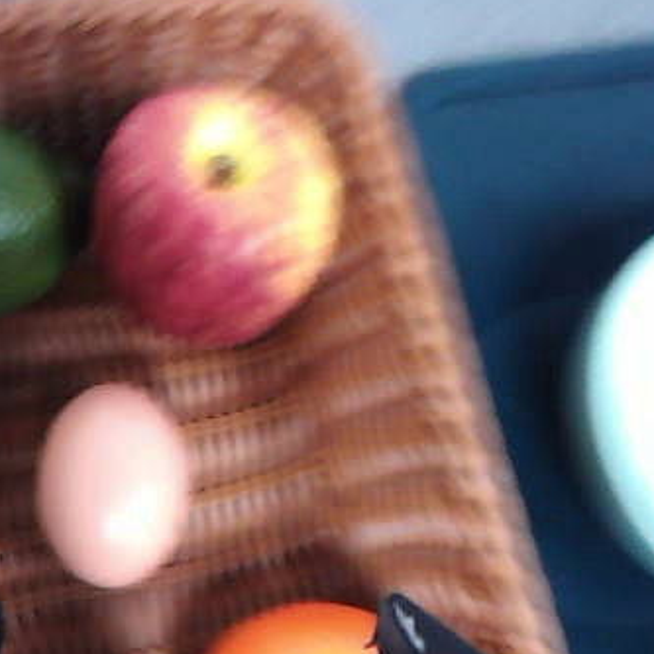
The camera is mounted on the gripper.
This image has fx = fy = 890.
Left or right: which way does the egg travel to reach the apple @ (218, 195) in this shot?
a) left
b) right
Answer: b
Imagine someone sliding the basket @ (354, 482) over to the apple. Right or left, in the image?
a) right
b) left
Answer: b
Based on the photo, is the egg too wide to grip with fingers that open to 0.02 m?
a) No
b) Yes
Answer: b
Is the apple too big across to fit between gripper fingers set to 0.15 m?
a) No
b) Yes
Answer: a
